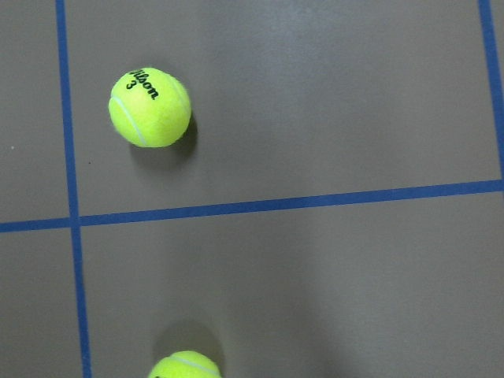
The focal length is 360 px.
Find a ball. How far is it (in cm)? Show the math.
Position in the image: (150, 102)
Edge pixels: (109, 107), (190, 107)
Size in the image = 190 - 109 = 81 px
True size: about 6.1 cm
Depth = focal length * true size / size in the image = 360 * 6.1 / 81 = 27.1 cm
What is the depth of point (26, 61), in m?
0.334
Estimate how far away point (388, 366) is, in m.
0.301
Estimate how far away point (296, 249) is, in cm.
30.8
